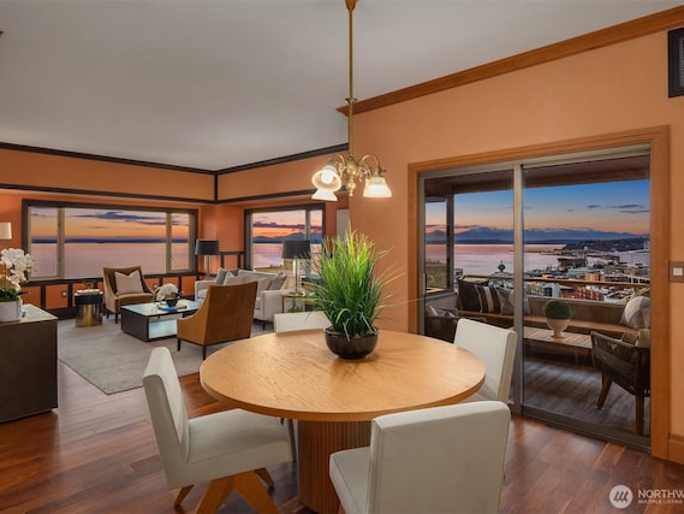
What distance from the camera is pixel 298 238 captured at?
25.3 feet

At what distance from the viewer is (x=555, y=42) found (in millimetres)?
2879

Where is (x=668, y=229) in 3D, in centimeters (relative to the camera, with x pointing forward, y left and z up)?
(255, -195, 17)

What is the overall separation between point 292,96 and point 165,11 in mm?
1590

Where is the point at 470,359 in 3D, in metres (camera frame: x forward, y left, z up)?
(2.09, -0.63, -0.50)

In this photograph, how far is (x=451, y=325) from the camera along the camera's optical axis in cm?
374

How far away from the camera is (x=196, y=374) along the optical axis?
13.9 ft

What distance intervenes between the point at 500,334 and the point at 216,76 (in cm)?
291

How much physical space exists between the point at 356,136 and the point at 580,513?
336cm

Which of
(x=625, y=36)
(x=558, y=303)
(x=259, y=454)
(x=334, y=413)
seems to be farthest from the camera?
(x=558, y=303)

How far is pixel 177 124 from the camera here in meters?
4.88

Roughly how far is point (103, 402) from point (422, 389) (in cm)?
297

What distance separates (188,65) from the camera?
3.23m

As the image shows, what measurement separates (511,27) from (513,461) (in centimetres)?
267

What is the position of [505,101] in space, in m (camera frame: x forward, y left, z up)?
(3.19, -1.23, 1.17)

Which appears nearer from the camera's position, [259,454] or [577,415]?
[259,454]

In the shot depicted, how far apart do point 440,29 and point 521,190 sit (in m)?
1.30

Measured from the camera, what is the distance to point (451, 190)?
12.0ft

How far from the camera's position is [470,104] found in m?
3.37

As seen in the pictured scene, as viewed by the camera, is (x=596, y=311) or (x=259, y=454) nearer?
(x=259, y=454)

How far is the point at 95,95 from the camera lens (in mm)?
3916

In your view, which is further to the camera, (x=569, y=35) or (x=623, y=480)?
(x=569, y=35)

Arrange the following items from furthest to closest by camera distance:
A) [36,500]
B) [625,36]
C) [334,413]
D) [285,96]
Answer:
[285,96] > [625,36] > [36,500] > [334,413]
